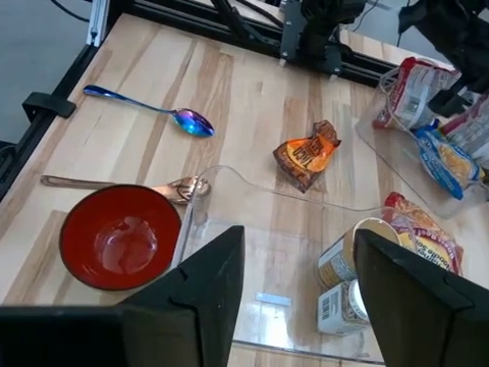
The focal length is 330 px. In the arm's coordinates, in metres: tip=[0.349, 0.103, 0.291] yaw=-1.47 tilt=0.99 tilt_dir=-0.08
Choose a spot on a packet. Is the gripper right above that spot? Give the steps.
Packet: pixel (303, 156)
Where the gripper would land: (205, 358)
Gap right in the picture: about 0.115 m
Gap up in the picture: about 0.280 m
Picture right, in the arm's axes = (cos(yaw), sin(yaw)) = (cos(-1.47), sin(-1.47)) = (0.101, -0.995)
Picture up, in the arm's axes = (-sin(yaw), cos(yaw)) = (0.995, 0.101)
Move = gap right * picture right + gap up * picture up = 0.115 * (0.101, -0.995) + 0.280 * (0.995, 0.101) = (0.290, -0.086) m
New position = tip + move = (0.349, 0.103) + (0.290, -0.086) = (0.639, 0.017) m
Length of the move = sqrt(0.290^2 + (-0.086)^2) = 0.302 m
Lined up (within 0.02 m)? 0.302 >= 0.02, so no
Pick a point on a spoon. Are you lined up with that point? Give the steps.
Spoon: pixel (192, 121)
Where the gripper would land: (205, 358)
Gap right in the picture: about -0.058 m
Gap up in the picture: about 0.308 m
Picture right, in the arm's axes = (cos(yaw), sin(yaw)) = (cos(-1.47), sin(-1.47)) = (0.101, -0.995)
Picture up, in the arm's axes = (-sin(yaw), cos(yaw)) = (0.995, 0.101)
Move = gap right * picture right + gap up * picture up = -0.058 * (0.101, -0.995) + 0.308 * (0.995, 0.101) = (0.301, 0.089) m
New position = tip + move = (0.349, 0.103) + (0.301, 0.089) = (0.650, 0.192) m
Length of the move = sqrt(0.301^2 + 0.089^2) = 0.314 m
Lined up (within 0.02 m)? 0.314 >= 0.02, so no
